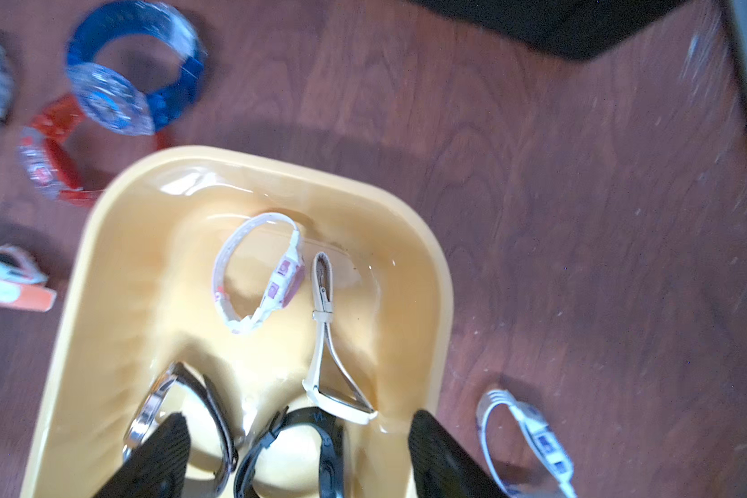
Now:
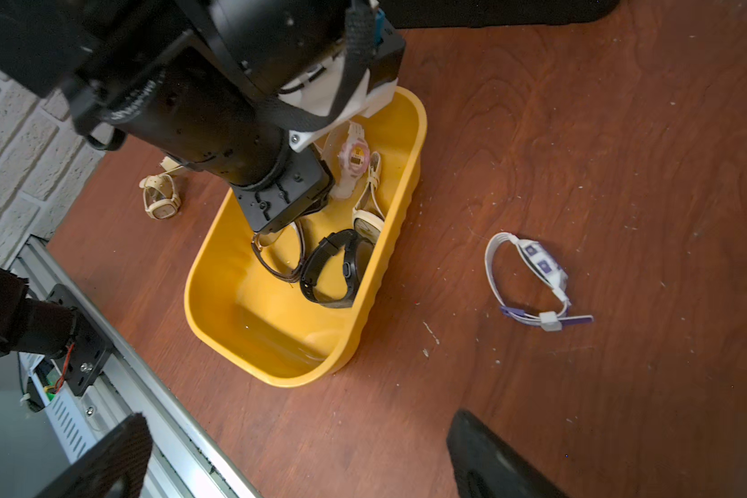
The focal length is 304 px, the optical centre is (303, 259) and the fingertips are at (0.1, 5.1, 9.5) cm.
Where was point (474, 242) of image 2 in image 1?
[458, 388]
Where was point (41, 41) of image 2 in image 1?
out of view
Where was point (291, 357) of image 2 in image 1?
out of view
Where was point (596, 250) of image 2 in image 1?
[571, 393]
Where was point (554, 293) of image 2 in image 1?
[560, 486]
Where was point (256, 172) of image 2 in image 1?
out of view
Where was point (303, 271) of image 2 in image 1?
[237, 484]
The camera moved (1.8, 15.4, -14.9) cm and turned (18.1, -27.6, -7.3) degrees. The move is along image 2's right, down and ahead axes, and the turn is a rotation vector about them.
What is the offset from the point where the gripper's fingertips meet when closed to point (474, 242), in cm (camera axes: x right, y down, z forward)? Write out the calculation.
Match in image 1: (458, 388)
Lens distortion: small
With the camera's turn undone = (458, 388) rotated by (-18.1, 27.6, 7.3) degrees = (806, 732)
Shift in y = 732 − 242 = 490 px
Pixels from centre = 732 − 259 = 473 px
Depth = (focal length × move down − pixels from centre × move ahead) ÷ shift = (304 × 15.4 − 473 × (-14.9)) ÷ 490 = (4681.6 − (-7047.7)) ÷ 490 = 11729.3 ÷ 490 = 23.9 cm
Right of the camera = (x − centre x) × depth ÷ focal length = (474 − 303) × 23.9 ÷ 304 = 13.4 cm
Down from the camera = (y − centre y) × depth ÷ focal length = (242 − 259) × 23.9 ÷ 304 = -1.3 cm
From the fingertips = (right, down, depth) − fingertips = (13.4, -1.3, 23.9) − (0.1, 5.1, 9.5) = (13.3, -6.4, 14.4) cm
Between the fingers? no
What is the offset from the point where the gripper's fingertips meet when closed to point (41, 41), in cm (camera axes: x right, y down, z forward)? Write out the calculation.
Match in image 1: out of view, so can't triangulate
Depth ≈ 10.1 cm
Right of the camera ≈ -8.7 cm
Down from the camera ≈ -6.8 cm
From the fingertips = (right, down, depth) − fingertips = (-8.7, -6.8, 10.1) − (0.1, 5.1, 9.5) = (-8.8, -11.9, 0.6) cm
Between the fingers? no
